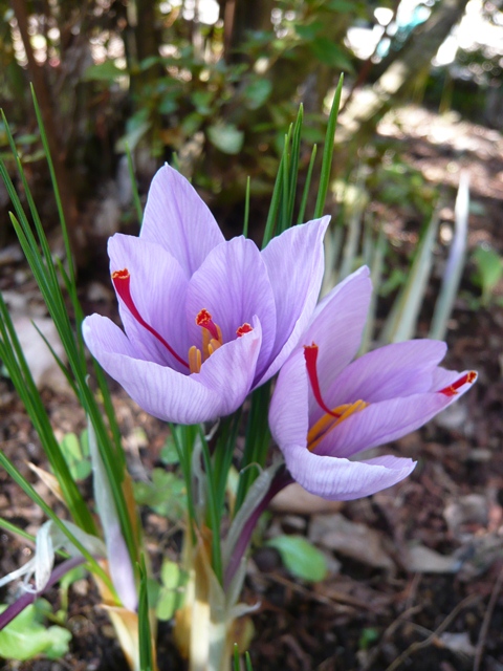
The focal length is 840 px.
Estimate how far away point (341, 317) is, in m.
0.20
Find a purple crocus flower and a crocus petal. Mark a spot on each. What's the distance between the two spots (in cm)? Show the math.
Purple crocus flower: pixel (202, 306), depth ≈ 20.6 cm
Crocus petal: pixel (173, 384), depth ≈ 17.4 cm
Offset across the image ≈ 1.8 cm
Depth offset = 20.6 - 17.4 = 3.2 cm
Distance = √(offset across the image² + depth offset²) = √(1.8² + 3.2²) = 3.7 cm
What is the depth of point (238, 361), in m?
0.18
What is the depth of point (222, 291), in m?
0.20
